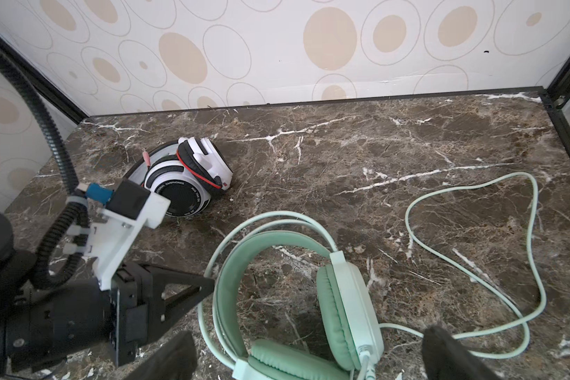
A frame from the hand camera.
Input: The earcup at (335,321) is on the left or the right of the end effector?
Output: right
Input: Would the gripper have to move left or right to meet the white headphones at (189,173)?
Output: left
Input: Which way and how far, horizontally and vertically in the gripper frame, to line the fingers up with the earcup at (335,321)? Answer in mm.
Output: right 24, down 94
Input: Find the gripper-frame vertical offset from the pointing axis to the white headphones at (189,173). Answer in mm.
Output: down 35
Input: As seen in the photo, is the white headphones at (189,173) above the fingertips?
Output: yes
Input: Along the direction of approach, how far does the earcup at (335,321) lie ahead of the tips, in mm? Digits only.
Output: 82
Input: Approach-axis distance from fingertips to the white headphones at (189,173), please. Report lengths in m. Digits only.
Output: 0.291
